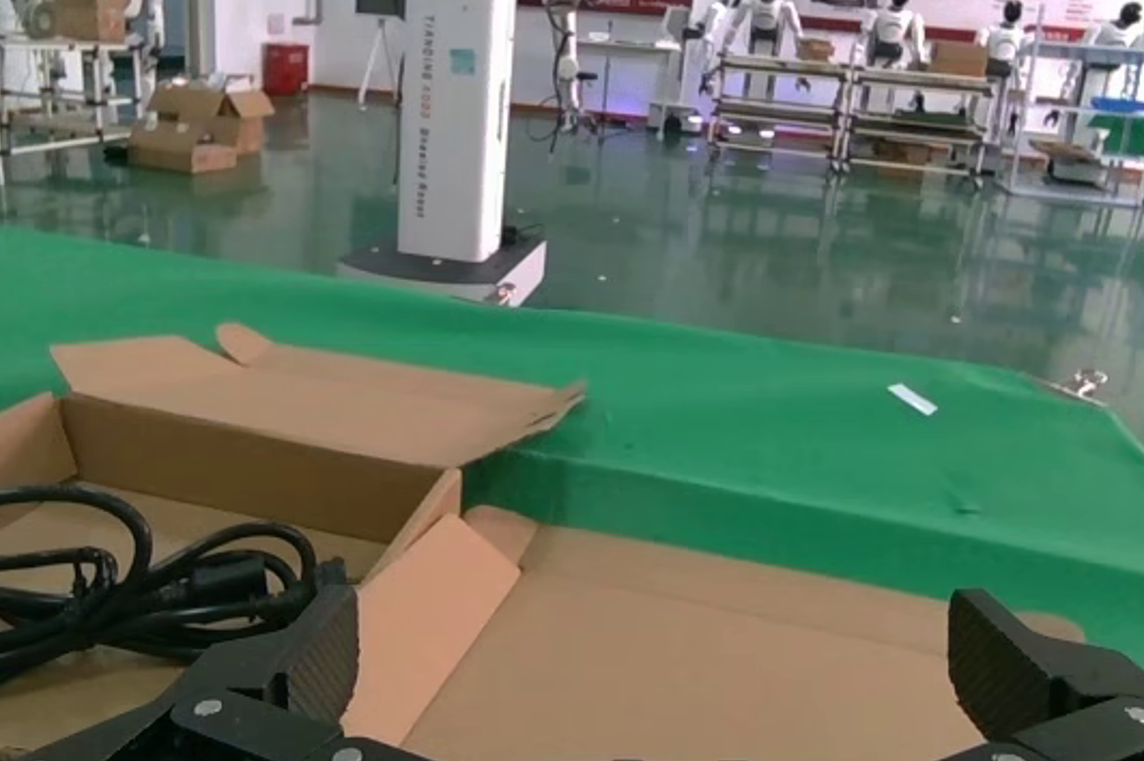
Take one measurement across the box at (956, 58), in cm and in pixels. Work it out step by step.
Real size ~ 34.1 cm
Endpoints: (933, 55), (986, 62)
Size in the image = sqrt((986 - 933)**2 + (62 - 55)**2) = 53 px
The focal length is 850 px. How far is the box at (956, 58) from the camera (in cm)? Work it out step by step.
Depth = focal length * real size / size in the image = 850 * 34.1 / 53 = 546.9 cm
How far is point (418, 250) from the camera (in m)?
2.66
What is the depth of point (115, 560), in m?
0.40
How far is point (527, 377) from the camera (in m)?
0.68
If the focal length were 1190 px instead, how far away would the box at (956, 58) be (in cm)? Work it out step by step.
Depth = focal length * real size / size in the image = 1190 * 34.1 / 53 = 765.6 cm
